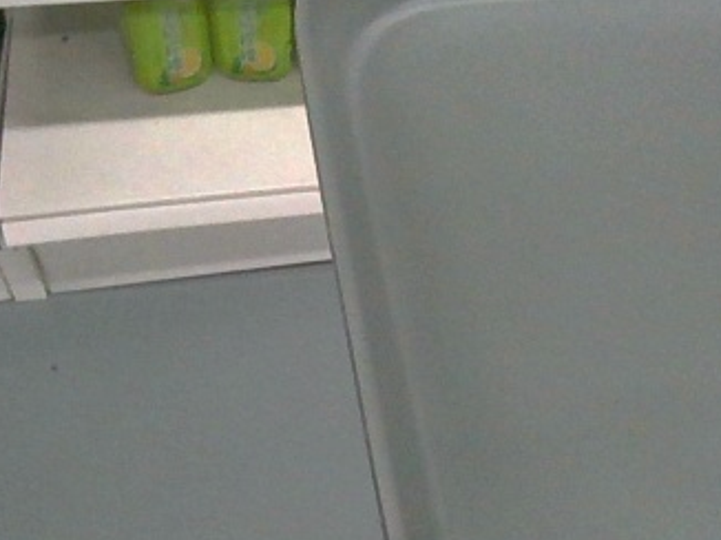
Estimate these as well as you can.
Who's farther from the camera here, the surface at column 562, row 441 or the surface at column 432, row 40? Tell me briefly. The surface at column 432, row 40, by depth.
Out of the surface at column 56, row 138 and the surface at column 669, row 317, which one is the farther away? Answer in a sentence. It would be the surface at column 56, row 138.
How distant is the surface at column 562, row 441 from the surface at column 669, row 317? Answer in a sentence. They're about 2.6 cm apart.
